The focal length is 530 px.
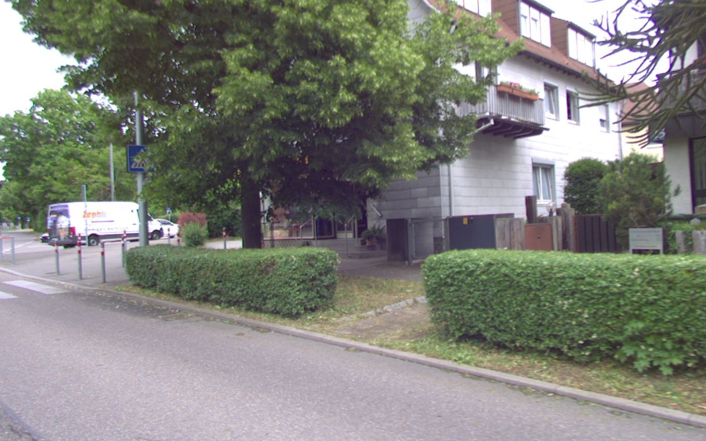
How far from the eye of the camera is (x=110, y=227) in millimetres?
30850

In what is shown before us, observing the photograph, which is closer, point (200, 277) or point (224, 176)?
point (200, 277)

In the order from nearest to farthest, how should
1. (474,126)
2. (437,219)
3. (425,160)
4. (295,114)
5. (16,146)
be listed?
(295,114) < (425,160) < (474,126) < (437,219) < (16,146)

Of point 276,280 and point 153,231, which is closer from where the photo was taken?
point 276,280

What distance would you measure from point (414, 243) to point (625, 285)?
9.43 meters

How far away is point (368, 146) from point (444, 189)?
647cm

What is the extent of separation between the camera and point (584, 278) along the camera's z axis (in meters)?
4.60

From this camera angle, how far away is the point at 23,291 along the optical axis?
12.3 metres

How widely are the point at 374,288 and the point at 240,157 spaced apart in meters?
3.27

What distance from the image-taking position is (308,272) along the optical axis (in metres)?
7.37

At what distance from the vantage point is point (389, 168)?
8.61m

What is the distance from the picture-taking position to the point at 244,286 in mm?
8025

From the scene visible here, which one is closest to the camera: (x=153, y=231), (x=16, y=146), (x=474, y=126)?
(x=474, y=126)

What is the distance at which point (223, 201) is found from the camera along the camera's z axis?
10.5 m

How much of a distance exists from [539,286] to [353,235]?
1283cm

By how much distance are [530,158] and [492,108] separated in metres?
4.25

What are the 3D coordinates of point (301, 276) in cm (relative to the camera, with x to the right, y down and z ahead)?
(-70, 75, 729)

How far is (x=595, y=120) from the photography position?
73.0ft

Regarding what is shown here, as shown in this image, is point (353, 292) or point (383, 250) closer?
point (353, 292)

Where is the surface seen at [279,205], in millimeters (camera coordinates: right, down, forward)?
(-1346, -279, 9846)

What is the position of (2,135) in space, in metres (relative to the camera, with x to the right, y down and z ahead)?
(-34.40, -8.16, 53.54)

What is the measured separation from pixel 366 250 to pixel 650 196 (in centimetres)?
821

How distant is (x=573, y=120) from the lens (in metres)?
21.3
